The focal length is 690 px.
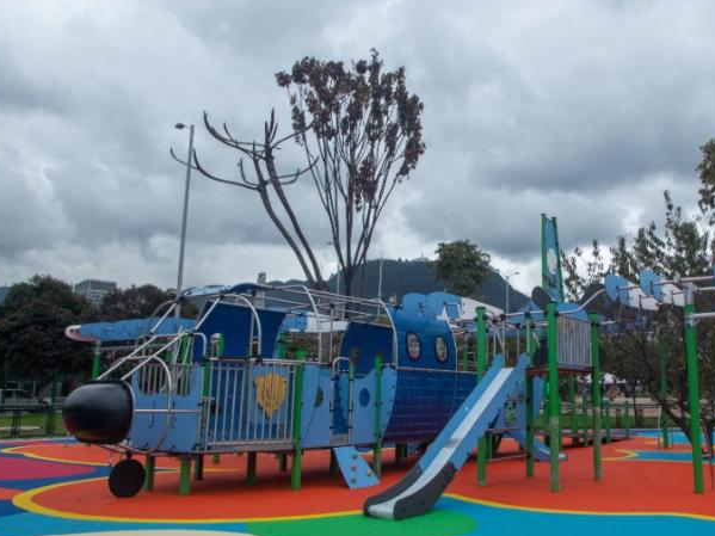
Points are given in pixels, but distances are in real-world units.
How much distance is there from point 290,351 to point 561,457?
8.09 metres

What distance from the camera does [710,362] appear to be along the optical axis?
17.0 meters

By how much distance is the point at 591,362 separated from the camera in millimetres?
13262

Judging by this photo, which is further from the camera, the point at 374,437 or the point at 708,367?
the point at 708,367

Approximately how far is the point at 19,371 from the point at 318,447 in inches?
1648

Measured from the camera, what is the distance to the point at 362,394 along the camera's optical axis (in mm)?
12781

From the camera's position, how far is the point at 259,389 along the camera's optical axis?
1113 cm

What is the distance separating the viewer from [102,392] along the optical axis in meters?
9.34

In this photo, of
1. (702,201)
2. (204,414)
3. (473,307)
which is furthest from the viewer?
(702,201)

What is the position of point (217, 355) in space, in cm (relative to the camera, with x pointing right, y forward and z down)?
(-239, 1179, 149)

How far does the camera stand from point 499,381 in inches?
442

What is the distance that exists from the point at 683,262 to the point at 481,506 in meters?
11.5

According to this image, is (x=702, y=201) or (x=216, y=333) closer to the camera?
(x=216, y=333)

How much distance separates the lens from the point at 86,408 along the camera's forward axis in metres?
9.19

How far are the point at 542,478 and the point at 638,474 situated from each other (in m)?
2.15

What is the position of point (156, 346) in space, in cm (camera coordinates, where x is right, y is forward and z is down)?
(-367, 1266, 145)

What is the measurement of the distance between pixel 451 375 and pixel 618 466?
4.40 meters

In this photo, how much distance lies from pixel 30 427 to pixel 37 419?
7.27m

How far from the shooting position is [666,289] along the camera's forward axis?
12.2 m

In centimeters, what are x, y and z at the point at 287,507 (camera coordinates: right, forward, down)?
(-96, 939, 329)

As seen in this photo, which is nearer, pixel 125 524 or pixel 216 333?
pixel 125 524

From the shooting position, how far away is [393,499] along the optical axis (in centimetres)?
867

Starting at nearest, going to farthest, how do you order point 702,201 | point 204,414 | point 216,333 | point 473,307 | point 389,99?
point 204,414 < point 216,333 < point 473,307 < point 389,99 < point 702,201
